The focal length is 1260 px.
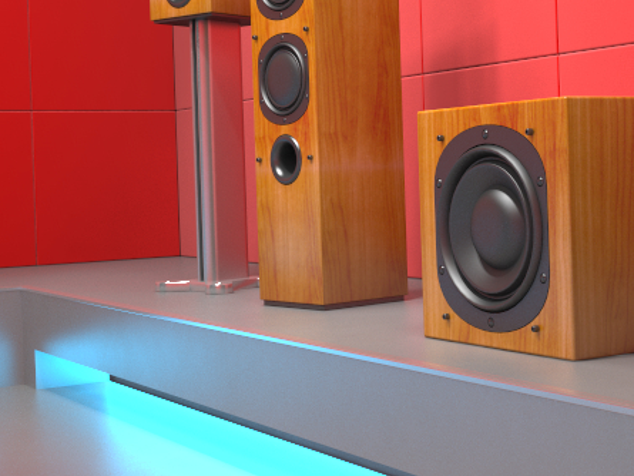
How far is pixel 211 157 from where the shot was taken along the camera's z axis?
9.77 ft

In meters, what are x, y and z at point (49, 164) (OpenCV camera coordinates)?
(-0.87, -0.24, 4.14)

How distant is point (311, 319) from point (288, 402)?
0.97ft

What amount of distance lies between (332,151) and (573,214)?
0.84 metres

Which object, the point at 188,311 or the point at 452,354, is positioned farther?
the point at 188,311

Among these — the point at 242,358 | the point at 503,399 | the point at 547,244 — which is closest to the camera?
the point at 503,399

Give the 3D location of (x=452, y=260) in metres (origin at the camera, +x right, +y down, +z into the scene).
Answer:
(0.21, 0.03, 1.94)

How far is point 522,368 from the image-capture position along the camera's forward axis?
1669 millimetres

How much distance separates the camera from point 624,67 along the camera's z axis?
8.02 feet

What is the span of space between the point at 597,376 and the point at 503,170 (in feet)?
1.20

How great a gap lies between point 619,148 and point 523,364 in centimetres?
33

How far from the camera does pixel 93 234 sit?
166 inches

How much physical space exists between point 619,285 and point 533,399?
0.31m

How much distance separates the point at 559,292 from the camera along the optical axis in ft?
5.66

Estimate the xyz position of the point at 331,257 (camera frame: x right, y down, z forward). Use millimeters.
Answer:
(28, 37, 2469)

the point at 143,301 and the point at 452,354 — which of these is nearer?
the point at 452,354

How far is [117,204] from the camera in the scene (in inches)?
168

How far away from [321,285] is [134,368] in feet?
1.49

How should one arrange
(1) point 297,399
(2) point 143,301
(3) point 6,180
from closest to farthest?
1. (1) point 297,399
2. (2) point 143,301
3. (3) point 6,180

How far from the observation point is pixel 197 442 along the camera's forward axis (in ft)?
8.20

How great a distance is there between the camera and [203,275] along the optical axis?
3.01 m

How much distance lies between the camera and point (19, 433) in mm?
2657
